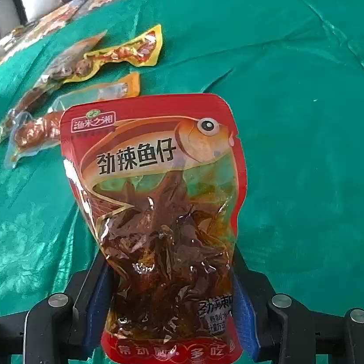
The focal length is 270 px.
The range from the camera to the red fish-snack pouch at (157, 195) is 3.7in.
The range from the camera to pixel (150, 100) is 4.0in.
The range from the camera to pixel (0, 226) is 8.7in.
